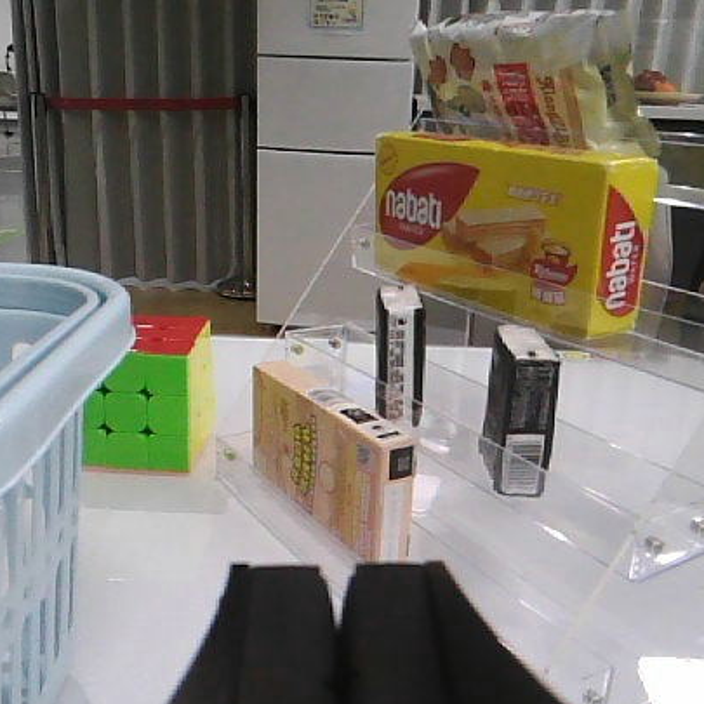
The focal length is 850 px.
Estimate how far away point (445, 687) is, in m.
0.089
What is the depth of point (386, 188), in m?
0.564
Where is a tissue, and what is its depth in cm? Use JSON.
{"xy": [522, 409], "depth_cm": 41.5}
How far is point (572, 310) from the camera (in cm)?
45.1
